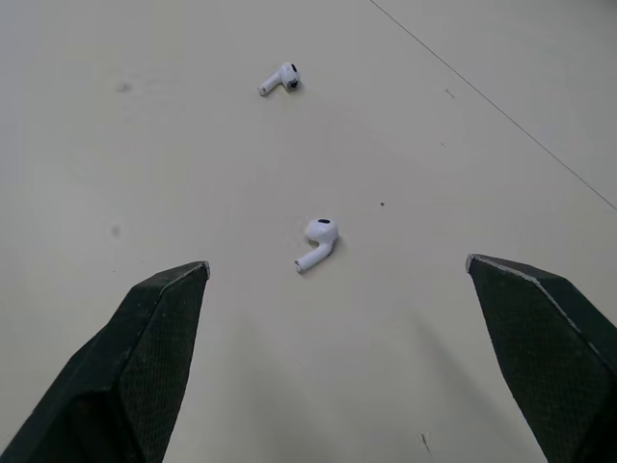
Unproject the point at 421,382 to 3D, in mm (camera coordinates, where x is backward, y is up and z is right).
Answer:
(-134, -53, 40)

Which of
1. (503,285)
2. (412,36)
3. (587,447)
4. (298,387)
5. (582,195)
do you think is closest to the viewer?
(587,447)

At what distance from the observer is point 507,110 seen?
25.8cm

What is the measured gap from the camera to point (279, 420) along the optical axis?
0.116m

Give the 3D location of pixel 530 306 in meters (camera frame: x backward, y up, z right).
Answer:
(-0.075, -0.015, 0.044)

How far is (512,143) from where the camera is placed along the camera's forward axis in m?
0.241

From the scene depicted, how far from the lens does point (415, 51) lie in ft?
0.936

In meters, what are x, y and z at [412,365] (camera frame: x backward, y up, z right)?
(-0.142, -0.050, 0.039)

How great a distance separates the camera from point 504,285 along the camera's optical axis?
0.280 ft

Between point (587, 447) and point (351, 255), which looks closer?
point (587, 447)

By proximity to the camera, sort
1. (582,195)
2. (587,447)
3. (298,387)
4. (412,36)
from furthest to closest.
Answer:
(412,36), (582,195), (298,387), (587,447)

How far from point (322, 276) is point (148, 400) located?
0.394ft

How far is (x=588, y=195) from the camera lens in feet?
0.732

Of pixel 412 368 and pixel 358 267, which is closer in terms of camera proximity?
pixel 412 368

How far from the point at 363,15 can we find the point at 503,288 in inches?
11.46

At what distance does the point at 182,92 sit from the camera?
9.42 inches

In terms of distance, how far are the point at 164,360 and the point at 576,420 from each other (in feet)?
0.241

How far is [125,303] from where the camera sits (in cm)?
7.2

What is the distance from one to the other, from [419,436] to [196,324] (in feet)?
0.275

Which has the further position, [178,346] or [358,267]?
[358,267]

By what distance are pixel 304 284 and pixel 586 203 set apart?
0.176 metres

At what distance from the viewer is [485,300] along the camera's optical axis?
0.095 metres
